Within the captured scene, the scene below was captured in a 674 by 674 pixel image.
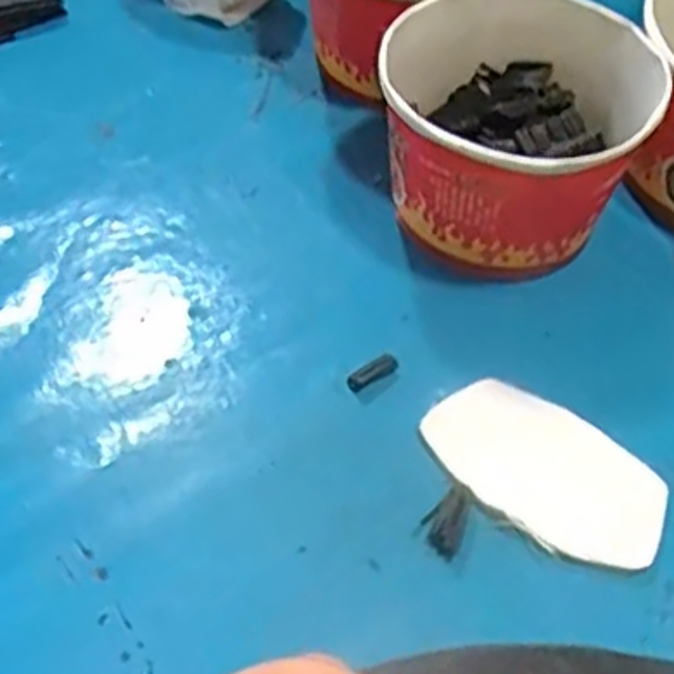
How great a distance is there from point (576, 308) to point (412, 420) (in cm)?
10.1

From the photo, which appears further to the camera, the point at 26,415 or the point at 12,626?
the point at 26,415

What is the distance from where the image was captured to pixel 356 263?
1.470ft

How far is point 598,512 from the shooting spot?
1.225 ft

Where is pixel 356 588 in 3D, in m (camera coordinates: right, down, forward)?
(0.007, 0.090, 0.361)

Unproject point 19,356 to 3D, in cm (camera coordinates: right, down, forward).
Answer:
(-12.9, 0.8, 40.8)

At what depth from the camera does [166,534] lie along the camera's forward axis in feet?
1.200

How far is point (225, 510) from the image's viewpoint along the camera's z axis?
373 mm

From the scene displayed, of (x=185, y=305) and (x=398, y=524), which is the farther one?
(x=185, y=305)

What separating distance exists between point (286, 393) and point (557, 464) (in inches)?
4.36

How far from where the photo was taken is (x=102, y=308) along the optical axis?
421 millimetres

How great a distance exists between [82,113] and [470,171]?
8.32 inches

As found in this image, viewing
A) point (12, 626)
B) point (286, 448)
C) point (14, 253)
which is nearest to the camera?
point (12, 626)

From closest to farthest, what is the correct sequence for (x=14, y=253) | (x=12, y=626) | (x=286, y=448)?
(x=12, y=626) < (x=286, y=448) < (x=14, y=253)

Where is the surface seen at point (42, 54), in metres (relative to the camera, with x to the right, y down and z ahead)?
(-0.155, -0.148, 0.519)

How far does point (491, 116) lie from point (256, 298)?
0.136 m

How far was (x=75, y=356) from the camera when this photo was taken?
407mm

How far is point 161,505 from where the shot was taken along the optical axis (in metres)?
0.372

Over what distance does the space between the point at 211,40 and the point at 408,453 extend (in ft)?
0.899

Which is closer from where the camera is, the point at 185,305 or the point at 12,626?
the point at 12,626

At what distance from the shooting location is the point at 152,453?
383 mm

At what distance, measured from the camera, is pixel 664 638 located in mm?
354

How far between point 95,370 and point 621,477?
0.698 feet
